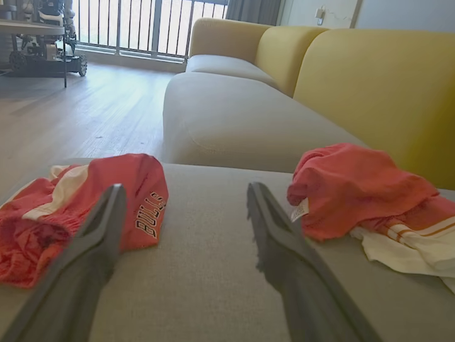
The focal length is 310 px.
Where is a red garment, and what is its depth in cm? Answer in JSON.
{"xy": [358, 191], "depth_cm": 35.5}
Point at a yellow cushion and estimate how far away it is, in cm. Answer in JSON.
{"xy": [286, 41], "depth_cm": 200.8}
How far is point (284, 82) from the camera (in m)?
1.905
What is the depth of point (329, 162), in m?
0.380
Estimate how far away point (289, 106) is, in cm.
118.8
